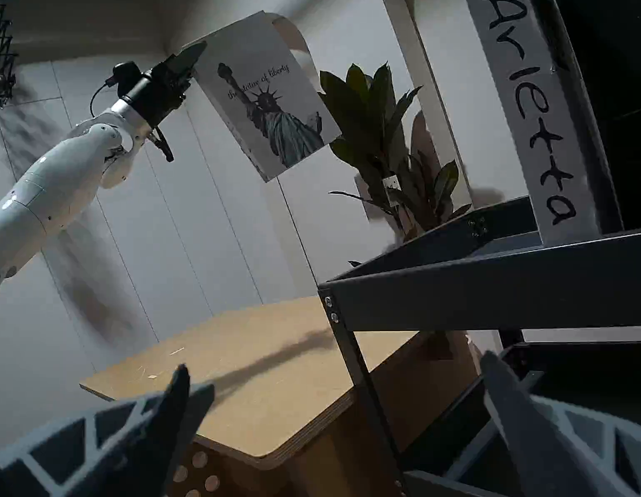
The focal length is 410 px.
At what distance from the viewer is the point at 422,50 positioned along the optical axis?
6.058 ft

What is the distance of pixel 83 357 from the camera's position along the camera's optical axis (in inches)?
85.75

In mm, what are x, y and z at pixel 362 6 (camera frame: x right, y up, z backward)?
(180, 1095, -1791)

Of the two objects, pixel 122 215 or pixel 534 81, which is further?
pixel 122 215

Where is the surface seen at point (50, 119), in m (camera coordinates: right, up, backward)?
(-1.604, 0.776, -2.318)

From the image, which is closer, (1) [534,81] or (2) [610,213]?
(1) [534,81]

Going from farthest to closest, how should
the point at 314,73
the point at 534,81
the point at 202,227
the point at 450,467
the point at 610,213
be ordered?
1. the point at 202,227
2. the point at 314,73
3. the point at 450,467
4. the point at 610,213
5. the point at 534,81

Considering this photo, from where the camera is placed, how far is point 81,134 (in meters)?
0.633

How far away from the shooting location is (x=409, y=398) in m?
0.612

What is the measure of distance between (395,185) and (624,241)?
1617 mm

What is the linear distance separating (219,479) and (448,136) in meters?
1.752

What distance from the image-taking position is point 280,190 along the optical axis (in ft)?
9.162

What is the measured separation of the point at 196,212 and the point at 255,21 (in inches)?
87.67

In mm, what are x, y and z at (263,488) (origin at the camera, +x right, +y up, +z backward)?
(-210, -852, -1366)

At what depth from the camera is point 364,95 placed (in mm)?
1634

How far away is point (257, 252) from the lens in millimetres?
2884

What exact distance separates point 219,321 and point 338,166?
129.8cm

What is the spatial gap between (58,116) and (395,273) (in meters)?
2.699

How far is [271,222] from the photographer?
2693 millimetres

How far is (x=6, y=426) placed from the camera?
1852 mm

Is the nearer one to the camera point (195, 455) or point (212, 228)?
point (195, 455)

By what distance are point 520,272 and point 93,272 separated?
250.9 cm

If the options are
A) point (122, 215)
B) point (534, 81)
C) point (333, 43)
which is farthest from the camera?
point (122, 215)
